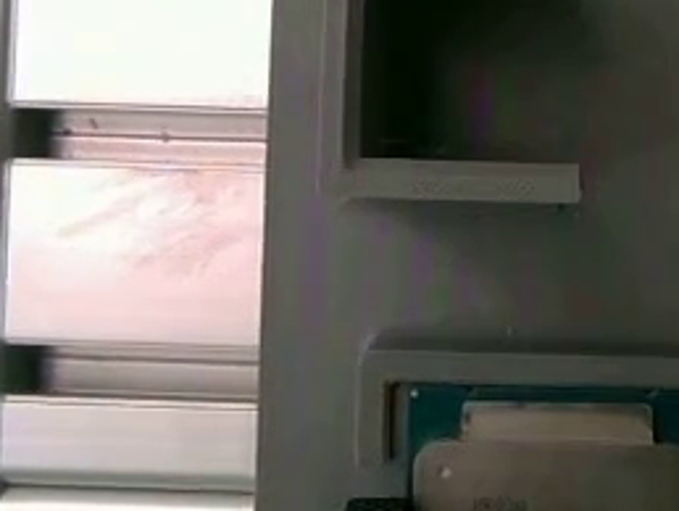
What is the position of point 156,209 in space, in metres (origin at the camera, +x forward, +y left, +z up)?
(0.183, 0.030, 0.008)

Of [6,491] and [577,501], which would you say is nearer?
[577,501]

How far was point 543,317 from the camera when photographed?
0.552 feet

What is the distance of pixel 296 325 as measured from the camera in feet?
0.570

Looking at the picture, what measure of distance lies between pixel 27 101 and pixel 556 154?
0.090 metres

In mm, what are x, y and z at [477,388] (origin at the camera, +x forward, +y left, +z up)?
(159, -21, -20)

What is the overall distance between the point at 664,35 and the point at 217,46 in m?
0.075

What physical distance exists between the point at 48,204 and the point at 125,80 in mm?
24

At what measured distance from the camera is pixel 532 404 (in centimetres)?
15.8

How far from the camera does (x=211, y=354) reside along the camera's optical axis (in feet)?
0.604

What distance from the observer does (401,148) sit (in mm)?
169

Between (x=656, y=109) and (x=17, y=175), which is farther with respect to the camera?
(x=17, y=175)

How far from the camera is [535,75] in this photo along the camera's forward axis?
0.166 metres

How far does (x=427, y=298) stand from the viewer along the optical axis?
0.171m

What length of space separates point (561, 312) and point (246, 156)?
2.33 inches

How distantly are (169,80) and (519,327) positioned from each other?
0.236ft

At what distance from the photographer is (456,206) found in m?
0.169

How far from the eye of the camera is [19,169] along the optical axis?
18.5 cm

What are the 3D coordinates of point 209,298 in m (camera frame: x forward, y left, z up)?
(0.183, 0.021, -0.007)

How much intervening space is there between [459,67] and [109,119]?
0.061 meters
